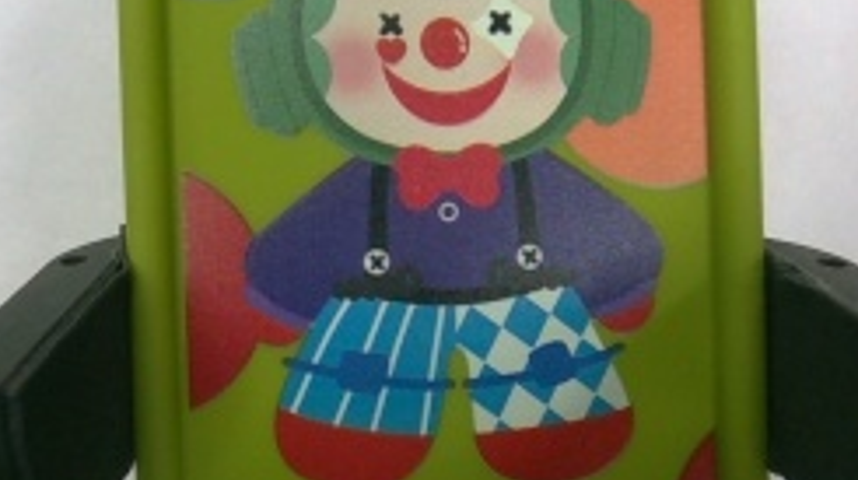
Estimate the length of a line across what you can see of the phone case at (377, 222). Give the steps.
Physical size ≈ 6.8 cm
Edges: (129, 226), (759, 217)
Apparent size = √((759 − 129)² + (226 − 217)²) = 630 px
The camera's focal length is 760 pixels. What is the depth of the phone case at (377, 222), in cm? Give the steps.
Distance = focal length × physical size / apparent size = 760 × 6.8 / 630 = 8.2 cm
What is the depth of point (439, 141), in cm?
8.1
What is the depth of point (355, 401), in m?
0.081
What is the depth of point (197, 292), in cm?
8.1
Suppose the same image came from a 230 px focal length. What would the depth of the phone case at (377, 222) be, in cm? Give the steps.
Distance = focal length × physical size / apparent size = 230 × 6.8 / 630 = 2.5 cm
